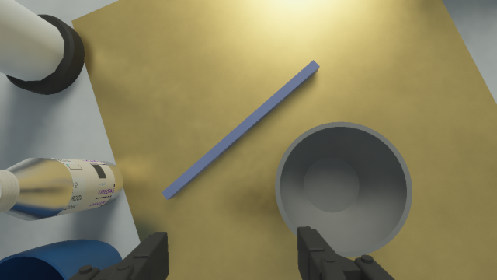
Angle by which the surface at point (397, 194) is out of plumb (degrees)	19
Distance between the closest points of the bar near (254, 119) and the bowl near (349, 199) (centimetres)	4.8
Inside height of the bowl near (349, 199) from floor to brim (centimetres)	4.5
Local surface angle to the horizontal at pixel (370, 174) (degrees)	53
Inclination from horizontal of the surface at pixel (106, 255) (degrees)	79
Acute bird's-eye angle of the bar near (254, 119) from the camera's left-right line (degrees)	41
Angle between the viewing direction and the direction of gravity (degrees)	8
